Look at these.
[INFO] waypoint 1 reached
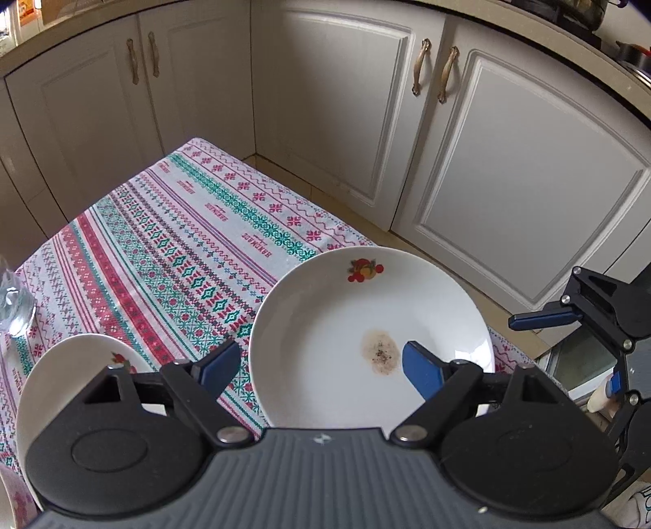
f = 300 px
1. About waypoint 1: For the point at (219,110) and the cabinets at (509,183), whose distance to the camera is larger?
the point at (219,110)
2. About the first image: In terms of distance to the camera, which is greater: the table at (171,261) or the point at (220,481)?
the table at (171,261)
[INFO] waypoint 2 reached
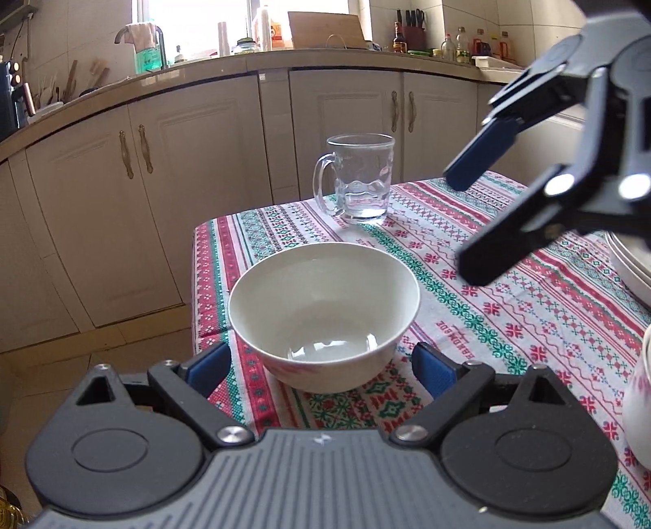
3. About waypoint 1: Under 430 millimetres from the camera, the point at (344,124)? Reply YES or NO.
NO
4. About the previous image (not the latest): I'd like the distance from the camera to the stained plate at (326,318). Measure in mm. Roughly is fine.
251 millimetres
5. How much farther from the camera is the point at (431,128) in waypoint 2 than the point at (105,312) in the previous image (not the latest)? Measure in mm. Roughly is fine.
714 millimetres
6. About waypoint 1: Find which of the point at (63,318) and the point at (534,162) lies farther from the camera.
the point at (534,162)
